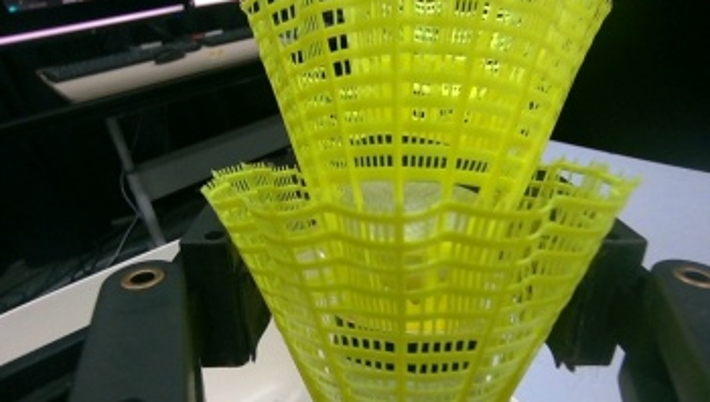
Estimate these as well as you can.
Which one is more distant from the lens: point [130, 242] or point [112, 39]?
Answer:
point [130, 242]
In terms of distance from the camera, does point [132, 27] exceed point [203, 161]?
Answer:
no
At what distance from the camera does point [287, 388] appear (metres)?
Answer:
0.33
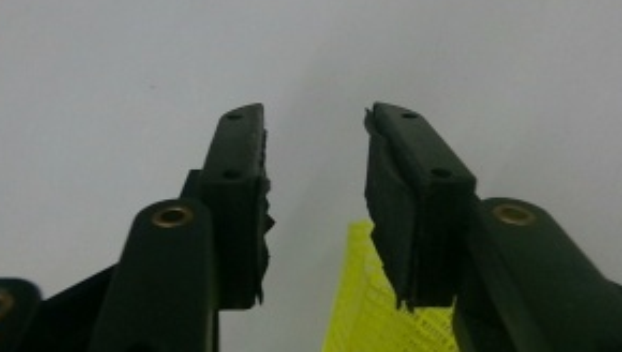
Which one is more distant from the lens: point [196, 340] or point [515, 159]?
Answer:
point [515, 159]
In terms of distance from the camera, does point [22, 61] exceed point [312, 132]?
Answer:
yes
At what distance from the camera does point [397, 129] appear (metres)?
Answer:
0.10
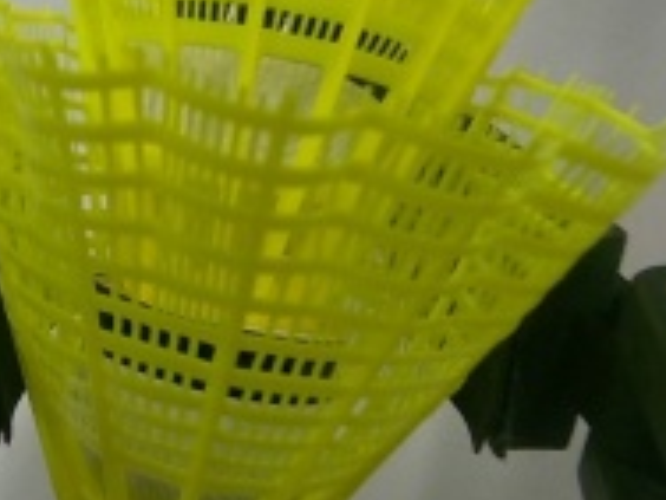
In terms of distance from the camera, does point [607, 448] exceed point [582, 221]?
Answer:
yes
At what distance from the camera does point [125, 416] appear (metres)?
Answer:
0.07
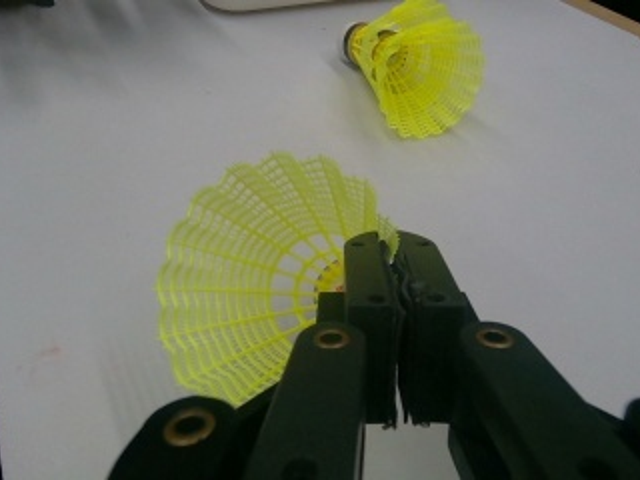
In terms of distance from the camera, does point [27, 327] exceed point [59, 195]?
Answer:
no
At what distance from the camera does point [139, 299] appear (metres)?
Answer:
0.17
